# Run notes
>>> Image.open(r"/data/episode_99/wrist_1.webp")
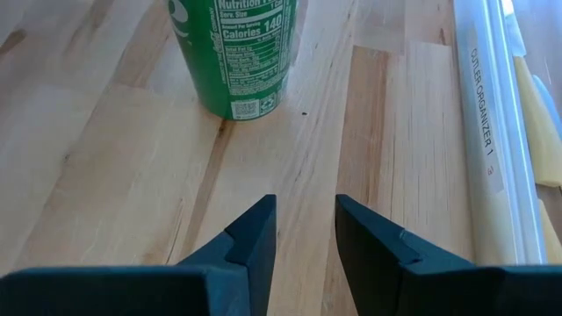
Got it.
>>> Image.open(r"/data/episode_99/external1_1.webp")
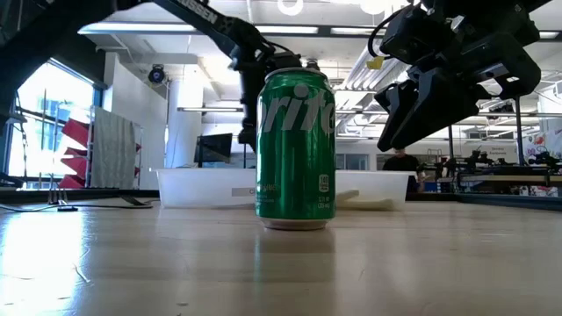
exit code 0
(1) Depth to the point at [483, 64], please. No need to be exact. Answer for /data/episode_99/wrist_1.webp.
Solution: 19 centimetres
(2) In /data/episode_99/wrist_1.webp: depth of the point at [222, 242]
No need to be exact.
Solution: 7 centimetres
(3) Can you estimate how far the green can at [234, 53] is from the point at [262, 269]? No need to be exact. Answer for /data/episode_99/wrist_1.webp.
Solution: 10 centimetres
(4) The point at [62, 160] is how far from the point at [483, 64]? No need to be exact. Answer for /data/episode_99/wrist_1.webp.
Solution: 29 centimetres
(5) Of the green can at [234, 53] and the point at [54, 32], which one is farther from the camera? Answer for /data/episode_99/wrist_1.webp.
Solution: The point at [54, 32]
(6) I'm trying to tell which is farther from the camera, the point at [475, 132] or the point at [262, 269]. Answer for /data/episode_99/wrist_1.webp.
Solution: The point at [475, 132]
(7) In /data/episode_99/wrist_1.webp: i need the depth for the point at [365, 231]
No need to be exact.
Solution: 8 centimetres
